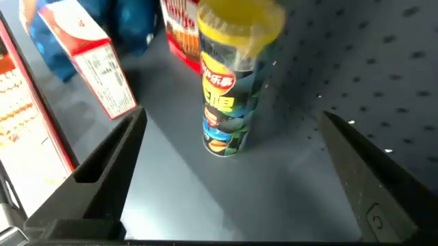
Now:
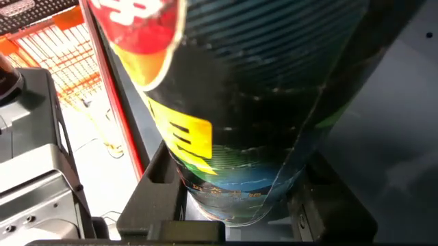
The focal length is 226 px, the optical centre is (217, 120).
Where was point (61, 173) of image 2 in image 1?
[17, 229]
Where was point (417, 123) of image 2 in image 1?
[270, 161]
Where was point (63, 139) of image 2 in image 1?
[12, 195]
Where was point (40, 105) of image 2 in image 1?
out of view
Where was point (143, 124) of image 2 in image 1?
hidden
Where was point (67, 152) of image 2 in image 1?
[18, 207]
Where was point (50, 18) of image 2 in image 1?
out of view
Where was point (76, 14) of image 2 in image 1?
[4, 64]
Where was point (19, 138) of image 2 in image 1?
out of view
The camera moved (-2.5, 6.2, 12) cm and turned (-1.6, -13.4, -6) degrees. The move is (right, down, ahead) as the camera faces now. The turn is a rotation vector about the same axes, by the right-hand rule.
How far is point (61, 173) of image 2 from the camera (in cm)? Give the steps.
Same point in image 1: (17, 229)
Lens distortion: small
With the camera's turn undone = (17, 229) rotated by (1.6, 13.4, 6) degrees = (90, 190)
Disparity in x = 90 - 61 = 29 px
Pixels from centre = 90 - 217 = -127 px
Depth = (focal length · move right - pixels from centre · move ahead) / disparity = (226 · (-2.5) - (-127) · 12) / 29 = (-565 - (-1524)) / 29 = 959 / 29 = 33.1 cm
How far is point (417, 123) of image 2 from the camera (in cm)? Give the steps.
Same point in image 1: (270, 161)
Lens distortion: small
With the camera's turn undone = (270, 161) rotated by (1.6, 13.4, 6) degrees = (325, 166)
Disparity in x = 325 - 417 = -92 px
Pixels from centre = 325 - 217 = 108 px
Depth = (focal length · move right - pixels from centre · move ahead) / disparity = (226 · (-2.5) - 108 · 12) / (-92) = (-565 - 1296) / (-92) = -1861 / (-92) = 20.2 cm
